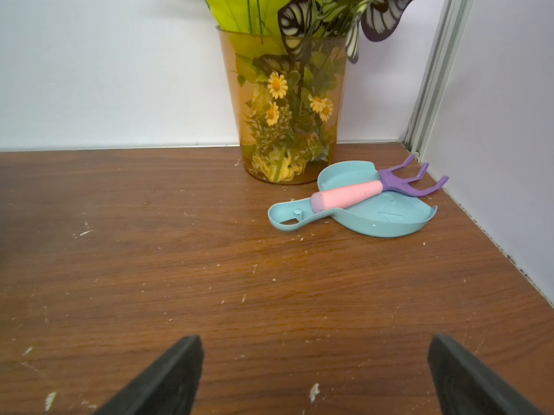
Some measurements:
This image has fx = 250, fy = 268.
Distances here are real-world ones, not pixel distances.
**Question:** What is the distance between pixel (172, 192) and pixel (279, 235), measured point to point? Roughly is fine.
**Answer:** Looks like 17cm.

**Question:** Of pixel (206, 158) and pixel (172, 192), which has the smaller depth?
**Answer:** It looks like pixel (172, 192) is nearer.

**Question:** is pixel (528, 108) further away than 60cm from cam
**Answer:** no

